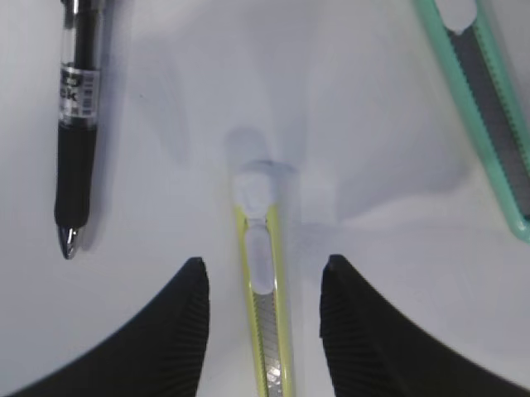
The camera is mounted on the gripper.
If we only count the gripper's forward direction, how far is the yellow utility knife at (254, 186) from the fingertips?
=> Approximately 2.2 centimetres.
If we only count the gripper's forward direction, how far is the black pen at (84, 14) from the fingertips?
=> Approximately 3.2 centimetres.
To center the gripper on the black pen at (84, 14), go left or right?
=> Left.
